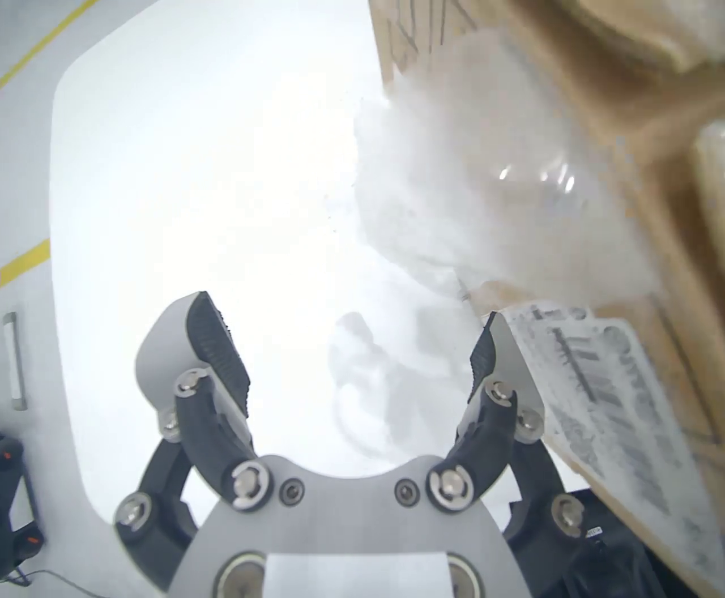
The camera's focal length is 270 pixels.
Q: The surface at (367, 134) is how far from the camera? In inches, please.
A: 8.6
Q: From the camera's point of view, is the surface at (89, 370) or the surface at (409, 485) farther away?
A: surface at (89, 370)
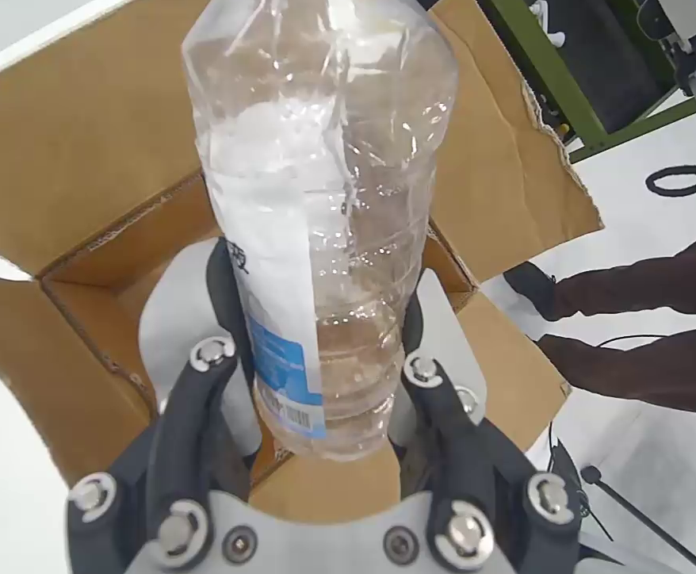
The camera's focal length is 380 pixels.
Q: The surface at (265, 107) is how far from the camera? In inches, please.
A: 2.8
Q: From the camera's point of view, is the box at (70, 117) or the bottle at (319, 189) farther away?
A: box
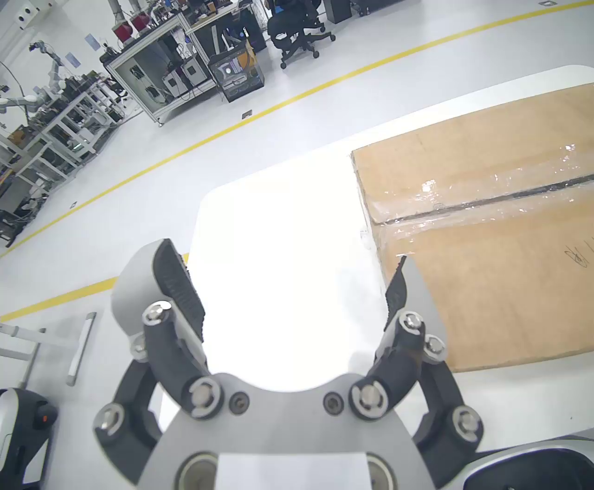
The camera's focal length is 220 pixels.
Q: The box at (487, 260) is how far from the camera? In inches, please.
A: 6.1
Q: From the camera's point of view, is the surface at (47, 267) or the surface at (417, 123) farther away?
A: surface at (47, 267)
